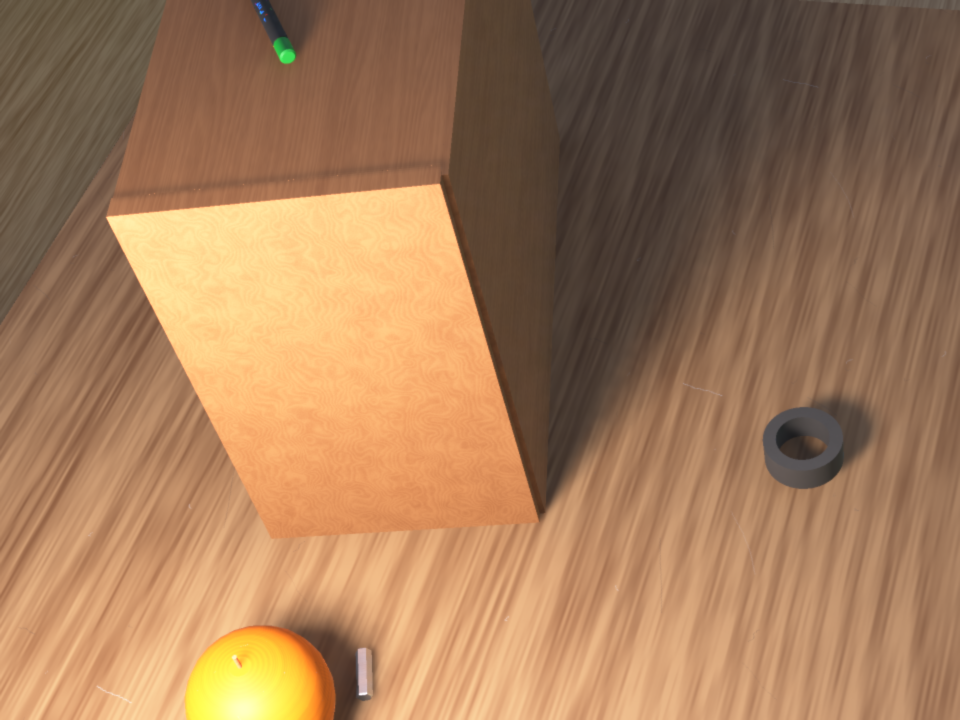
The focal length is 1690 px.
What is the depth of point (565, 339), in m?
1.128
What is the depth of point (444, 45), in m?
0.884
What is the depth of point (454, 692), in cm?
97.4
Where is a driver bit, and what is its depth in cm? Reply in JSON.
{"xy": [364, 674], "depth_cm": 98.4}
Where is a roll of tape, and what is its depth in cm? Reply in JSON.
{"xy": [808, 468], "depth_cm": 100.3}
